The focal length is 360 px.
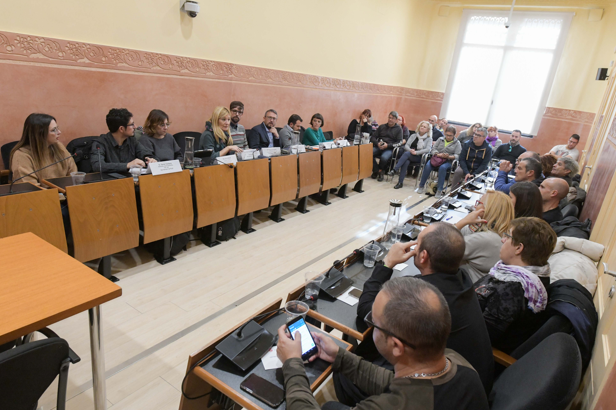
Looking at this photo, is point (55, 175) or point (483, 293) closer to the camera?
point (483, 293)

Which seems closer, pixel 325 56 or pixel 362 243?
pixel 362 243

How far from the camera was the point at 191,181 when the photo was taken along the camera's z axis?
3.22 m

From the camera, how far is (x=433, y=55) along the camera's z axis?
8.77 metres

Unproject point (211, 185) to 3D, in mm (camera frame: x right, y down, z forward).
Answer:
(-882, -175, 3293)

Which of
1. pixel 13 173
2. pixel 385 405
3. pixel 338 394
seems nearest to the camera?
pixel 385 405

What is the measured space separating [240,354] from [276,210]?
308 centimetres

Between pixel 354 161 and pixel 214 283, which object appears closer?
pixel 214 283

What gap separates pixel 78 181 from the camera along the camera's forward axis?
2530mm

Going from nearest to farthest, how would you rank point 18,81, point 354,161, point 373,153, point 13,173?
point 13,173
point 18,81
point 354,161
point 373,153

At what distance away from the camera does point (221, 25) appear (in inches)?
177

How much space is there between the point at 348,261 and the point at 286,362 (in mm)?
959

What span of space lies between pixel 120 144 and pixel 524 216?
3.33 meters

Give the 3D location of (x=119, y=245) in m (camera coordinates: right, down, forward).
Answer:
(-1.44, 0.31, 2.74)

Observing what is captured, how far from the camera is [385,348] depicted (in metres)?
1.07

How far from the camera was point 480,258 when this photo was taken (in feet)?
7.00

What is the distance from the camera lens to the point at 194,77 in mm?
4383

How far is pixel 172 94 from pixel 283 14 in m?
2.18

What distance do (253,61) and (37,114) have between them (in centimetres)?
300

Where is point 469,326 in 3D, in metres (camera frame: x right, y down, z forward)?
(0.60, 0.45, 1.32)

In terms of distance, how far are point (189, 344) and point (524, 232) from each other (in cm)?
199

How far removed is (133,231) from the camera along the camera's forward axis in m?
2.81

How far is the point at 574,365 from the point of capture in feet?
3.48
